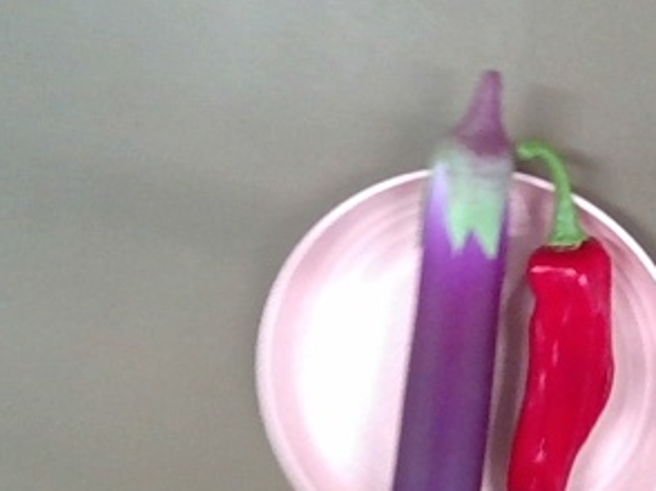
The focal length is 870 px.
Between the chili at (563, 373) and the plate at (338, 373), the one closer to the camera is the chili.
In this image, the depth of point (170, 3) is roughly 42.8 centimetres.
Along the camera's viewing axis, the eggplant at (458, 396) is 35.6 centimetres out.
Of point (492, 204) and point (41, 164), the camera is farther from point (41, 164).
